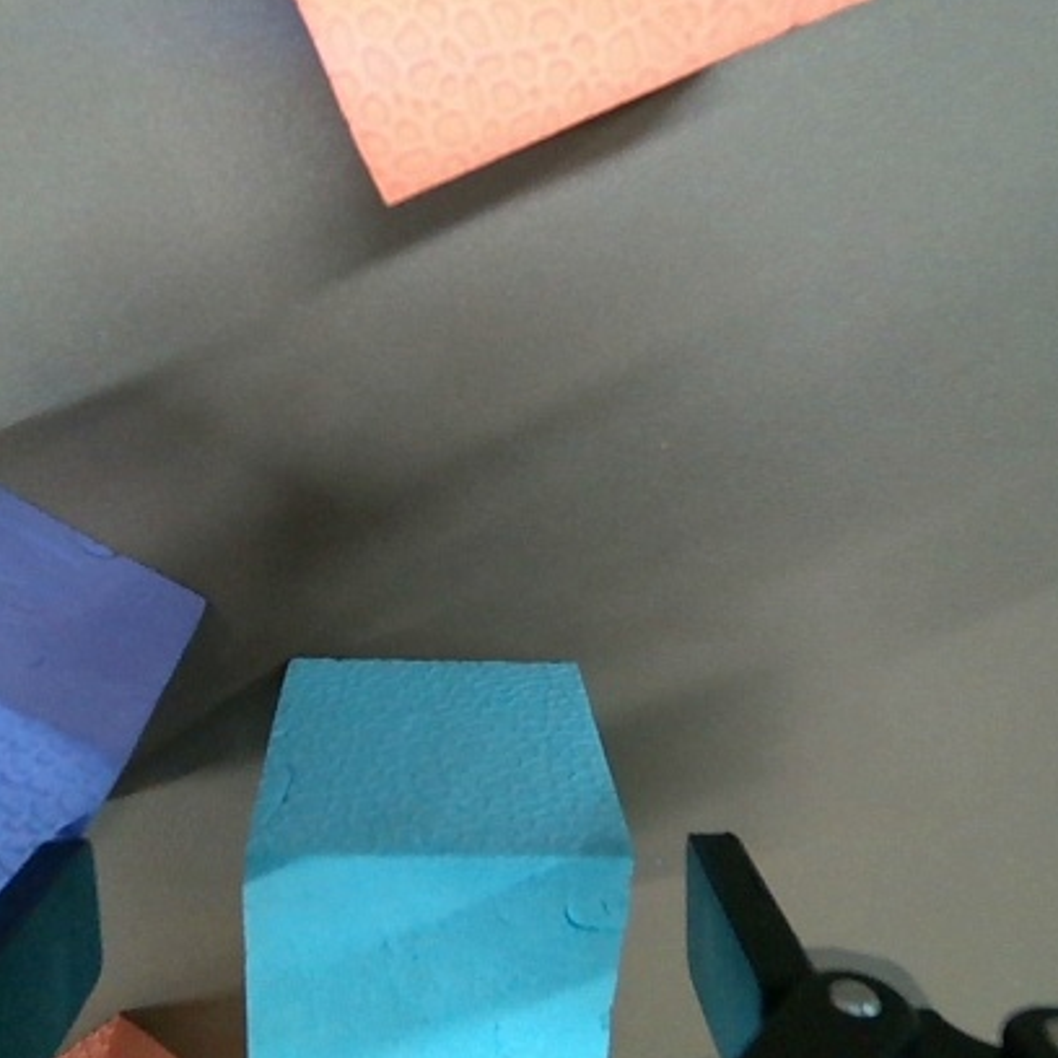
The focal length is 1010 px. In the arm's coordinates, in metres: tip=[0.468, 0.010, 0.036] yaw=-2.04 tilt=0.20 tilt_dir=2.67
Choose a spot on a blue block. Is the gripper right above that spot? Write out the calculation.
Blue block: pixel (439, 857)
Spot straight below the gripper: (393, 851)
Gap right in the picture ≈ 0.008 m
Gap up in the picture ≈ 0.011 m
Picture right, in the arm's axes = (cos(yaw), sin(yaw)) = (cos(-2.04), sin(-2.04)) = (-0.452, -0.892)
Picture up, in the arm's axes = (-sin(yaw), cos(yaw)) = (0.892, -0.452)
Move = gap right * picture right + gap up * picture up = 0.008 * (-0.452, -0.892) + 0.011 * (0.892, -0.452) = (0.006, -0.012) m
Goal = tip + move = (0.468, 0.010) + (0.006, -0.012) = (0.474, -0.002) m
Length of the move = sqrt(0.006^2 + (-0.012)^2) = 0.013 m
Lined up (within 0.02 m)? 0.013 < 0.02, so yes
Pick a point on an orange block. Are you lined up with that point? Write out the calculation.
Orange block: pixel (486, 1)
Spot straight below the gripper: (393, 851)
Gap right in the picture ≈ 0.014 m
Gap up in the picture ≈ 0.125 m
Picture right, in the arm's axes = (cos(yaw), sin(yaw)) = (cos(-2.04), sin(-2.04)) = (-0.452, -0.892)
Picture up, in the arm's axes = (-sin(yaw), cos(yaw)) = (0.892, -0.452)
Move = gap right * picture right + gap up * picture up = 0.014 * (-0.452, -0.892) + 0.125 * (0.892, -0.452) = (0.105, -0.069) m
Goal = tip + move = (0.468, 0.010) + (0.105, -0.069) = (0.573, -0.059) m
Length of the move = sqrt(0.105^2 + (-0.069)^2) = 0.126 m
Lined up (within 0.02 m)? 0.126 >= 0.02, so no
